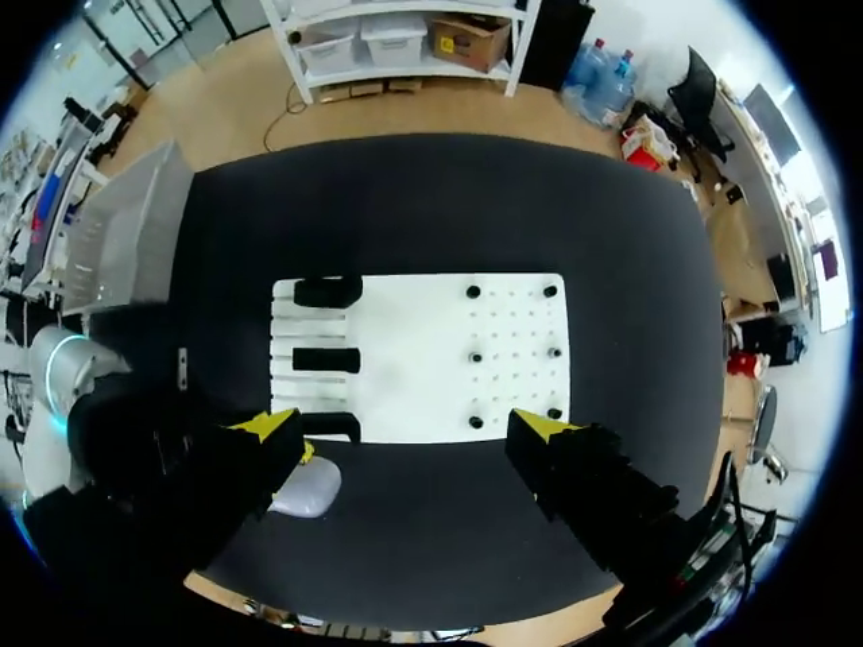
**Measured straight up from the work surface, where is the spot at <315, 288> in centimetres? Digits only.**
3.2

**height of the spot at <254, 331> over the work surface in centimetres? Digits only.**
0.0

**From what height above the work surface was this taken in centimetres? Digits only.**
26.4

